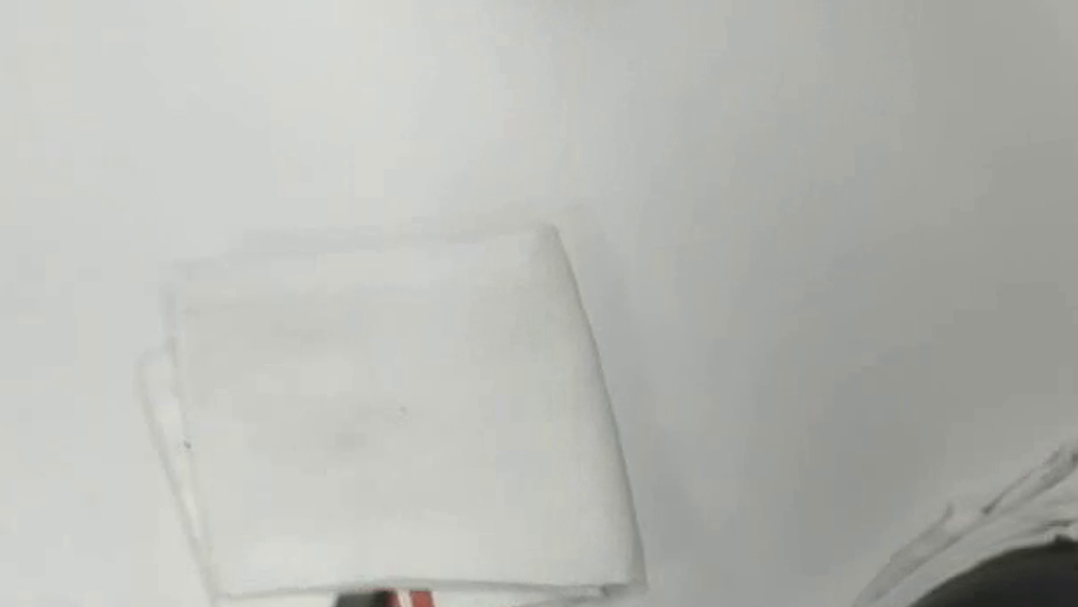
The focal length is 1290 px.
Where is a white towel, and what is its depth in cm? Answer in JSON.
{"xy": [375, 384], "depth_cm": 51.7}
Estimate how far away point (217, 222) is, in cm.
51.3
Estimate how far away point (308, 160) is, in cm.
50.0
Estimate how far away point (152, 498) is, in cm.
55.3
